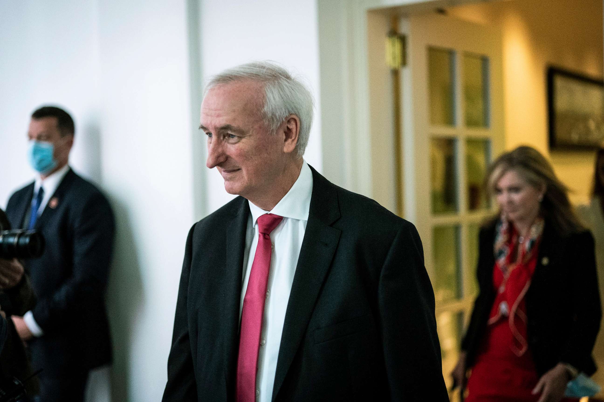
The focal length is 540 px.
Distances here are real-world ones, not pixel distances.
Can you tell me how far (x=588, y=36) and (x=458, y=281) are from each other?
3413 millimetres

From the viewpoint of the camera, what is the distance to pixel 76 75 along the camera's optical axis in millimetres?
2693

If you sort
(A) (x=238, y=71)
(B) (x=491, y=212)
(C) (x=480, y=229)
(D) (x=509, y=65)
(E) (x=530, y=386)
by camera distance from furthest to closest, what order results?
1. (D) (x=509, y=65)
2. (B) (x=491, y=212)
3. (C) (x=480, y=229)
4. (E) (x=530, y=386)
5. (A) (x=238, y=71)

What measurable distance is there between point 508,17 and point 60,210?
3067mm

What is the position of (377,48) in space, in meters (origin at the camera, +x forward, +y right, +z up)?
(2.19, 0.30, 0.62)

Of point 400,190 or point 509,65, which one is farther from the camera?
point 509,65

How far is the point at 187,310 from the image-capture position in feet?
4.90

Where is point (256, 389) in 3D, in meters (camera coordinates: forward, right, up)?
(1.30, -0.11, -0.45)

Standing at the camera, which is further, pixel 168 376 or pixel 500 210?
pixel 500 210

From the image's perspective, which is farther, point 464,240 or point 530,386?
point 464,240

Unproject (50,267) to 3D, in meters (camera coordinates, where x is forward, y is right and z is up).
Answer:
(2.33, -1.08, -0.29)

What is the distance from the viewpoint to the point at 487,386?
6.91 feet

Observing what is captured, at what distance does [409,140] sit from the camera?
2.29 metres

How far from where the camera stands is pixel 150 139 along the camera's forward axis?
2.36 m

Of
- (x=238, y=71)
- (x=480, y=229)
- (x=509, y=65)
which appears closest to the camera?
(x=238, y=71)

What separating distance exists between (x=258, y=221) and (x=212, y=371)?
15.3 inches

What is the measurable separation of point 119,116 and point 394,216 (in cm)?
160

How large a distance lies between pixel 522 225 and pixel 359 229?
129cm

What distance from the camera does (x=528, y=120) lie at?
159 inches

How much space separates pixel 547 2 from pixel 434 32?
2.43 meters

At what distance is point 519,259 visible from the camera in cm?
222

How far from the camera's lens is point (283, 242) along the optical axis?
1.38m

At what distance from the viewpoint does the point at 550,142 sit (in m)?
4.27
